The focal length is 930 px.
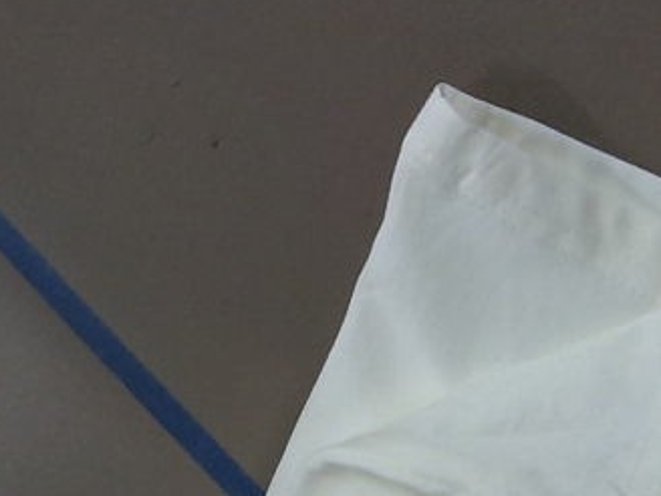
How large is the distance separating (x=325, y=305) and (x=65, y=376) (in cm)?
9.3

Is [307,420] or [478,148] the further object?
[307,420]

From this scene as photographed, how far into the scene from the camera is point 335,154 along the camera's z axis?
10.15 inches

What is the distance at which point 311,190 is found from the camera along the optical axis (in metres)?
0.262

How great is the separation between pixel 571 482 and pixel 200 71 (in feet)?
0.495

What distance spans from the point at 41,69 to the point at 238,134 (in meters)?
0.070

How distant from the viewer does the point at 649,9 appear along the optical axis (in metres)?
0.221

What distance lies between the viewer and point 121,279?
29.0 cm

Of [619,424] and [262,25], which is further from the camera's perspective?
[262,25]

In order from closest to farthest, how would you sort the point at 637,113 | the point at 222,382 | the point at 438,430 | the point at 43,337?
1. the point at 637,113
2. the point at 438,430
3. the point at 222,382
4. the point at 43,337

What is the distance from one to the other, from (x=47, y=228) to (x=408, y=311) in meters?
0.121

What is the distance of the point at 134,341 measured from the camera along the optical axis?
292 millimetres

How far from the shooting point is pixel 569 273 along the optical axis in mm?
234

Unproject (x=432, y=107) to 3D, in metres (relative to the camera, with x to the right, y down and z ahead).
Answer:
(0.026, -0.036, 0.237)

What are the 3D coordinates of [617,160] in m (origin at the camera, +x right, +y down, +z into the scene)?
(0.071, -0.022, 0.227)

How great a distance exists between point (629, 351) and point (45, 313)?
17.9cm

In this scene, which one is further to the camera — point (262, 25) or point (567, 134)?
point (262, 25)

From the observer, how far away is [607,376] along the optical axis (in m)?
0.235

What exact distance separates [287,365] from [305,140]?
0.066 metres

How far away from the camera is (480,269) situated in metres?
0.242

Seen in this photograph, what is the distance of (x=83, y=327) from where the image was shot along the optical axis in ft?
0.977

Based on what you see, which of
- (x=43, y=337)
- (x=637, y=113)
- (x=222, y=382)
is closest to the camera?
(x=637, y=113)

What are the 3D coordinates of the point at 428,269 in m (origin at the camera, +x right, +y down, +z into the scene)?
(0.026, 0.006, 0.248)
